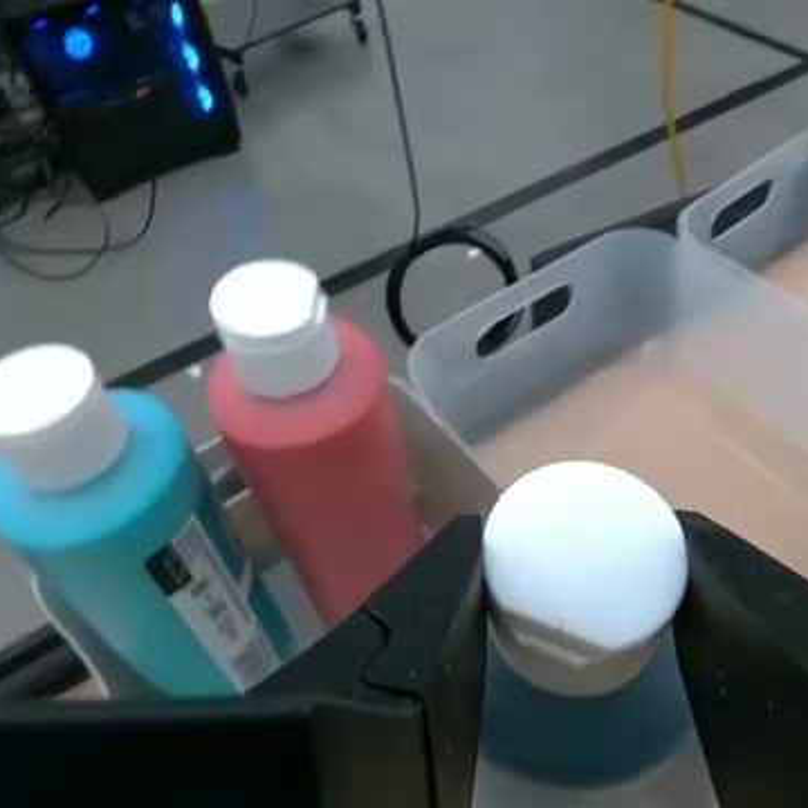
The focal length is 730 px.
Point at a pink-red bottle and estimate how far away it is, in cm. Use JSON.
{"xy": [299, 402], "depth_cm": 18.9}
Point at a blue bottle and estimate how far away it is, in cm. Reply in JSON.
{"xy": [99, 503], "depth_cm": 17.2}
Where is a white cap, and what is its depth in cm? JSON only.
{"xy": [582, 542], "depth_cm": 9.7}
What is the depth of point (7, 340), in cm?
169.2
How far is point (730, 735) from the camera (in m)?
0.080
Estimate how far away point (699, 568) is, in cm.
8.8
